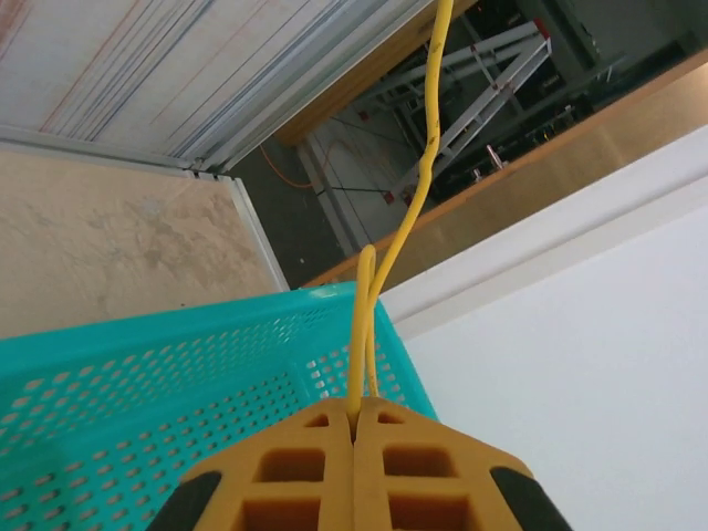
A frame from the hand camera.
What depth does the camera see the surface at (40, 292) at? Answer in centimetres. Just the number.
27.7
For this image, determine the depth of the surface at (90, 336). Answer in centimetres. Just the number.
18.3
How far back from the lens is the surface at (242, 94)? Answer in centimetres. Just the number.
46.0
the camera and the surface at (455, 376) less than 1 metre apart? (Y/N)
Y
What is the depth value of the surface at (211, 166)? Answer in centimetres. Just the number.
51.8
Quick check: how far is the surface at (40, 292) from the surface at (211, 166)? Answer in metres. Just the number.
0.279
